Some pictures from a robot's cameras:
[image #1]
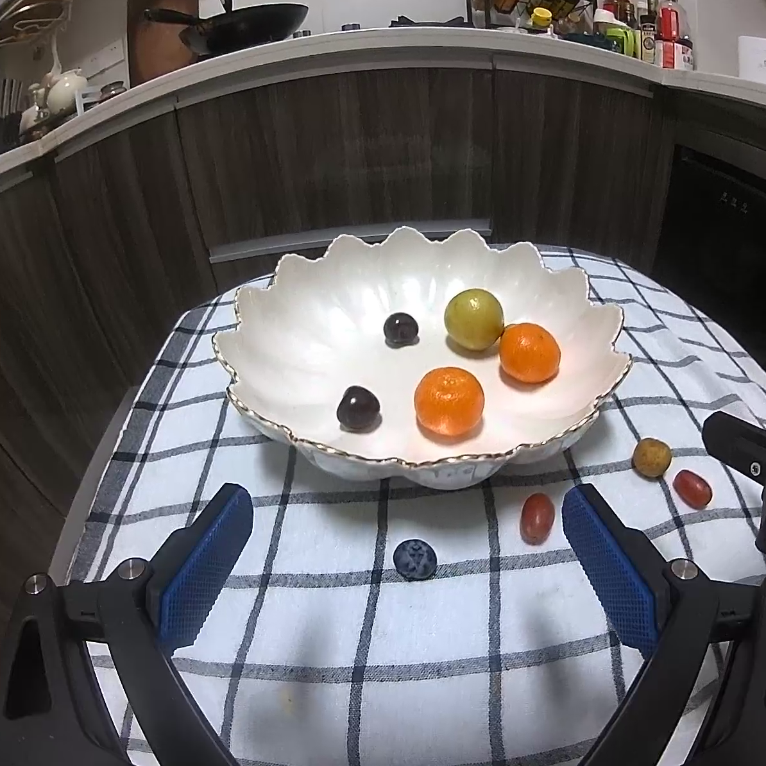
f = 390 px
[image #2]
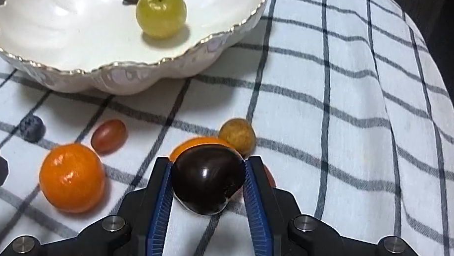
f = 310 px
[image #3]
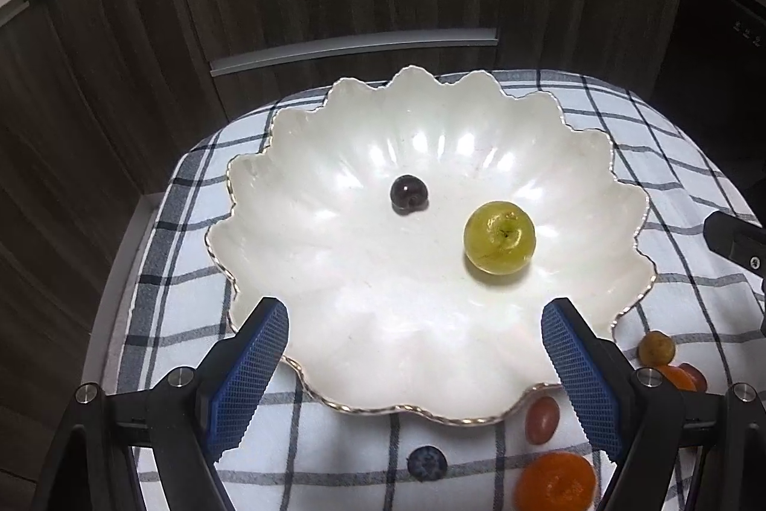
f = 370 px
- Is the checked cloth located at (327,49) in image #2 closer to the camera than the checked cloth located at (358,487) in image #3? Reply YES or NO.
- NO
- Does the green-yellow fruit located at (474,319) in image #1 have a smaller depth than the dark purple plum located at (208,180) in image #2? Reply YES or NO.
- NO
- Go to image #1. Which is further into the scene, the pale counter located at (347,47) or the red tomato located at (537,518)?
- the pale counter
